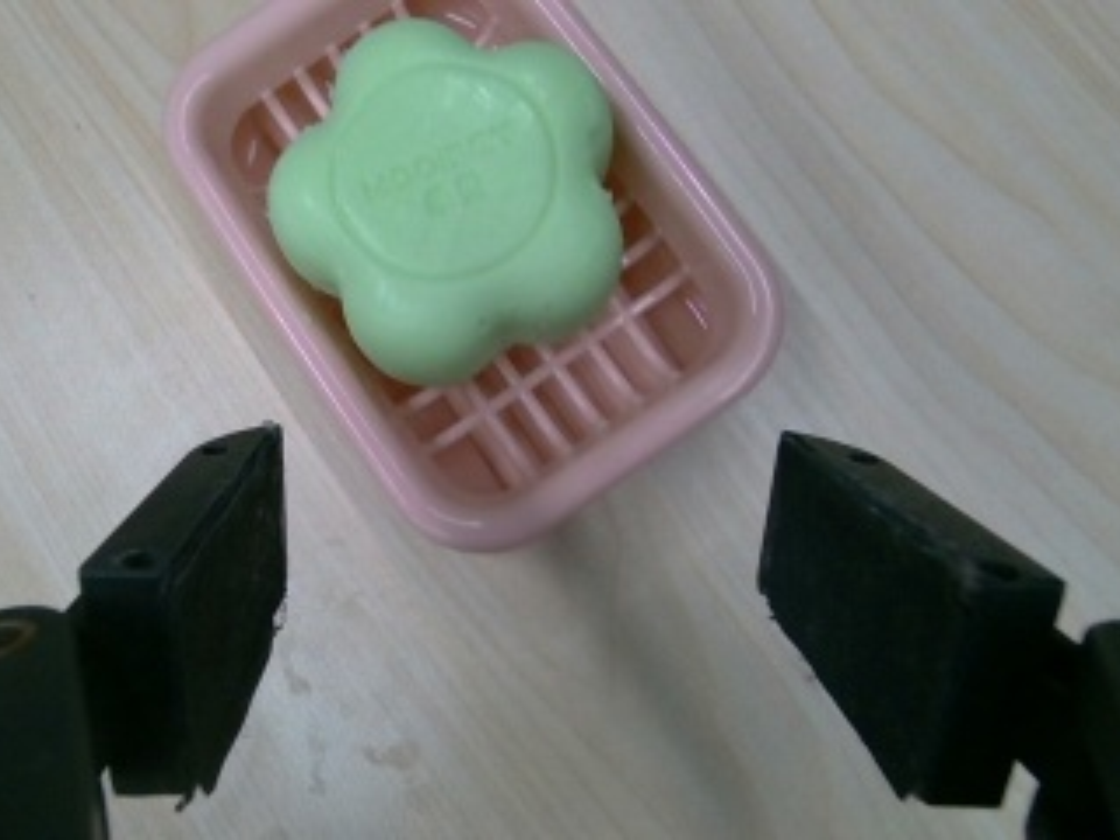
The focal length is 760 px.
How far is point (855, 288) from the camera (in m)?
0.17
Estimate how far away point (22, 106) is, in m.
0.20
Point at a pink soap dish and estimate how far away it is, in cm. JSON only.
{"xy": [495, 449], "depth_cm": 16.6}
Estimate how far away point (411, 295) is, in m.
0.13
